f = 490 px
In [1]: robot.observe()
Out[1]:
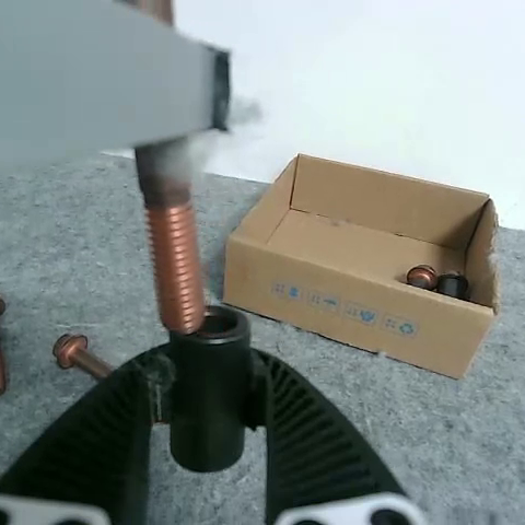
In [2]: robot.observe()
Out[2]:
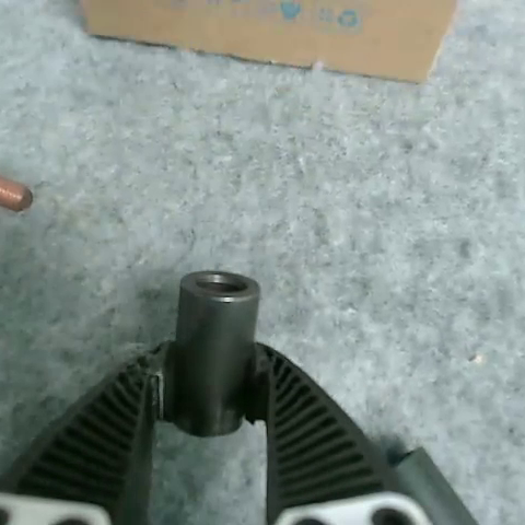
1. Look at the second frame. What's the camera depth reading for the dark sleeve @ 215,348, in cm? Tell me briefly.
Close to 10.9 cm.
